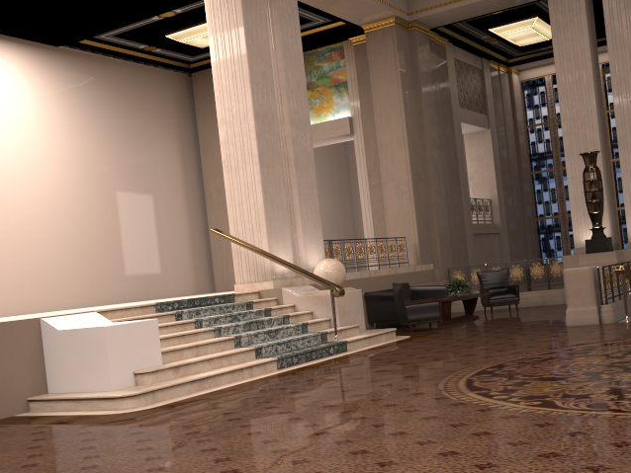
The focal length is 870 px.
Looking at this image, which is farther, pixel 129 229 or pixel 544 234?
pixel 544 234

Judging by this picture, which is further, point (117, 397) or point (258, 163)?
point (258, 163)

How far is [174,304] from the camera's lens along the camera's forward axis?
1179cm

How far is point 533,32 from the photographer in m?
21.2

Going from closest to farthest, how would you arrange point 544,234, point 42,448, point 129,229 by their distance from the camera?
1. point 42,448
2. point 129,229
3. point 544,234

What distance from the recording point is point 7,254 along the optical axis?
16.1 m

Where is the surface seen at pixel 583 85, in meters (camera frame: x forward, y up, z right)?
(17.44, 2.94, 5.22)

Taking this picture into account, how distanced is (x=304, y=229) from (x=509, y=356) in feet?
18.9

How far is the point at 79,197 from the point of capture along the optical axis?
17.9 meters

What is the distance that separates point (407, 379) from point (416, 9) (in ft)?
40.8

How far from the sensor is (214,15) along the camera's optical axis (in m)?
13.9

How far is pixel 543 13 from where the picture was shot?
66.9 ft

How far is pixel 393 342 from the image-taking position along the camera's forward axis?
12.8 metres

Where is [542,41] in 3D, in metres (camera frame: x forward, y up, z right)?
(23.12, 5.03, 5.87)

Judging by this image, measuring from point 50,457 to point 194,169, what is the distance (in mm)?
15691

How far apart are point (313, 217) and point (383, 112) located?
4893 millimetres

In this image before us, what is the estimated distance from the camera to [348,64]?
20082 mm

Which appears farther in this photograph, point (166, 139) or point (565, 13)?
point (166, 139)

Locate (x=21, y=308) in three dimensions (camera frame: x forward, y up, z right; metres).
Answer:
(16.24, -1.36, -5.56)

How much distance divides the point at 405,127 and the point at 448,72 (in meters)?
3.25

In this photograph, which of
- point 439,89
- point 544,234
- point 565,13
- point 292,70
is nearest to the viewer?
point 292,70

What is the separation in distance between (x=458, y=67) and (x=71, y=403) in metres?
15.7

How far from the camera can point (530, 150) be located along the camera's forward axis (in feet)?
83.4
